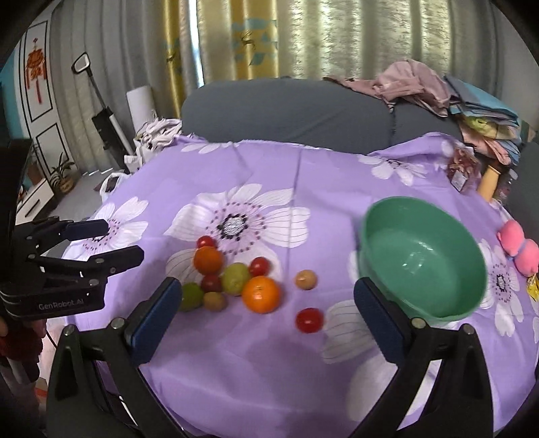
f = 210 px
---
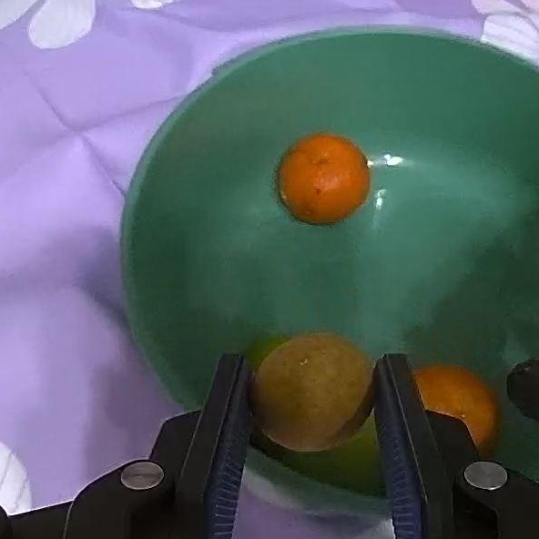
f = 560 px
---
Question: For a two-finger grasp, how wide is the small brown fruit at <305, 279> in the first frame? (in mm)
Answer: That'd be about 30 millimeters.

